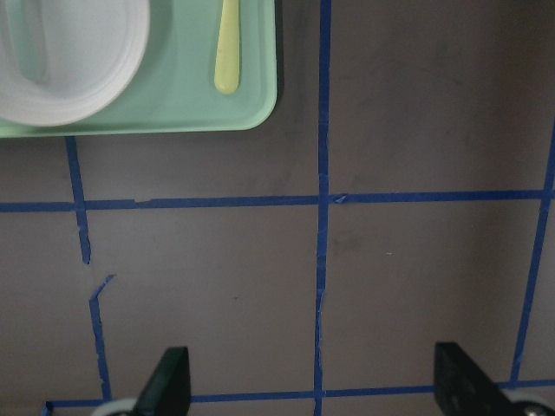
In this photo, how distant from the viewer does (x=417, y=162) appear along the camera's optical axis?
1.322ft

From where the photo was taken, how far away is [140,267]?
16.52 inches

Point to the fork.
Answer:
[229,47]

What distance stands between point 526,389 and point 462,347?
0.357 feet

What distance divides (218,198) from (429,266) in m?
0.24

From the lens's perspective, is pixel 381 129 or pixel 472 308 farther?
pixel 472 308

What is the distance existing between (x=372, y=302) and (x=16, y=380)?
409mm

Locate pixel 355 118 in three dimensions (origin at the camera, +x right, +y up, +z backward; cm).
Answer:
(7.4, 8.8, -38.8)

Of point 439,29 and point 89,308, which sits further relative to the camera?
point 89,308

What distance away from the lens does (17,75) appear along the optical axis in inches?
14.21

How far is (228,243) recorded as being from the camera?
1.368ft

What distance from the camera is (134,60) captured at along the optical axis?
1.171ft

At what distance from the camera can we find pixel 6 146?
1.253 feet

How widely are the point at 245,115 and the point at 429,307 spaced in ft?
0.95

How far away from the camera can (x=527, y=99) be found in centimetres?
39.1

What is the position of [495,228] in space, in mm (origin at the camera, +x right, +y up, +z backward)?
(230, -20, -427)

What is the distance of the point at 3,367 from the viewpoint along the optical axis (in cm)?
44.5
